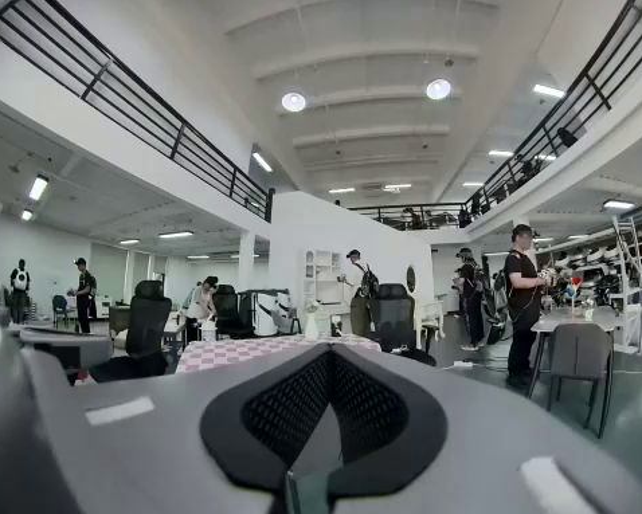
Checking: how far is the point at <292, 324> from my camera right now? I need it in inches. 122.9 inches.
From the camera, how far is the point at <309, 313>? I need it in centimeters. 146.7 centimeters.
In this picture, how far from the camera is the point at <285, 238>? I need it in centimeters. 497.9 centimeters.
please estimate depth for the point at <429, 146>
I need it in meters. 6.244 meters.
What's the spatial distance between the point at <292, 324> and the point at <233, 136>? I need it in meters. 4.245 meters.
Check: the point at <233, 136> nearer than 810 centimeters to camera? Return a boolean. True
